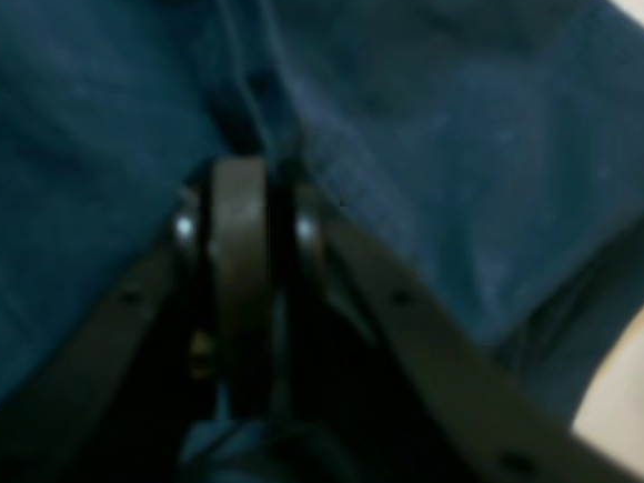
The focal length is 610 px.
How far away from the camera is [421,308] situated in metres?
0.08

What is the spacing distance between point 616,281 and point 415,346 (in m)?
0.13

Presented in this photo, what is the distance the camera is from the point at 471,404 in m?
0.07

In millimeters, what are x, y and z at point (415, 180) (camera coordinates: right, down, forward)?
(23, -15, 157)

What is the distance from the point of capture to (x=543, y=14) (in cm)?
16.0

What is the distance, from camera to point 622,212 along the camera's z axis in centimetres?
15.4

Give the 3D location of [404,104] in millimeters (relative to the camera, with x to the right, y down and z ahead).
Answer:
(21, -35, 159)

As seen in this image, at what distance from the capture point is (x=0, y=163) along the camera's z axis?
134mm

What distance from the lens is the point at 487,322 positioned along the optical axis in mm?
143

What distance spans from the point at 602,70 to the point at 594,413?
0.331 feet

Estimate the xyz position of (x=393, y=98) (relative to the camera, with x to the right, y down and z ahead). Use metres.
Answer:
(0.018, -0.037, 0.159)

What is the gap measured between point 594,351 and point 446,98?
0.288 feet

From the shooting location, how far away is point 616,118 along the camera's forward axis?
159 mm

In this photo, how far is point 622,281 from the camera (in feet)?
0.61

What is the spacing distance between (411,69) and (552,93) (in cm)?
3.6

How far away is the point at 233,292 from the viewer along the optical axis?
0.326 feet
